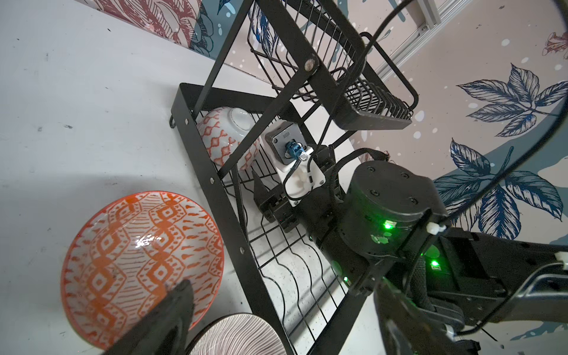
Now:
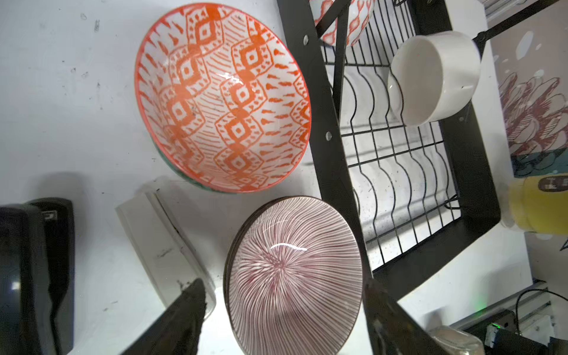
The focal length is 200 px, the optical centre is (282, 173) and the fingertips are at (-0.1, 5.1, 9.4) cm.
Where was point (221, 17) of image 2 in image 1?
[138, 199]
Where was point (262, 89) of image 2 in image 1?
[179, 230]
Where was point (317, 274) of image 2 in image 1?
out of view
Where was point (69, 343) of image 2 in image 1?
out of view
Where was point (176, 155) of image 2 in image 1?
[98, 333]
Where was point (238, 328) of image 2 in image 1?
out of view
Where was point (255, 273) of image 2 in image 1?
out of view
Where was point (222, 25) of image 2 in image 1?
[139, 203]
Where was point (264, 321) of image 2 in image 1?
out of view
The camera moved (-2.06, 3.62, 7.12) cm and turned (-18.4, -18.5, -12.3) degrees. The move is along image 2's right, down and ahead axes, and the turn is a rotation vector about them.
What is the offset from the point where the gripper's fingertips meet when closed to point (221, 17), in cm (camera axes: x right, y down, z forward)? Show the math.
Same point in image 1: (138, 199)
Lens distortion: small, but non-square pixels can throw off triangulation
Depth by eye ≈ 13.5 cm
Right of the camera ≈ -4.2 cm
Down from the camera ≈ -9.8 cm
Offset = (right, down, depth) - fingertips = (-4.2, -9.8, 13.5) - (-0.1, 5.1, 9.4) = (-4.1, -14.9, 4.1) cm
Would the fingertips close on that exact spot? no
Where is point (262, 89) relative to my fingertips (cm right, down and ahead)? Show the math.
Same point in image 1: (179, 230)
Lens distortion: small, but non-square pixels can throw off triangulation
Depth by eye ≈ 18.0 cm
Right of the camera ≈ -1.9 cm
Down from the camera ≈ -7.1 cm
Offset = (right, down, depth) - fingertips = (-1.9, -7.1, 18.0) - (-0.1, 5.1, 9.4) = (-1.8, -12.2, 8.6) cm
Would the fingertips close on that exact spot? no
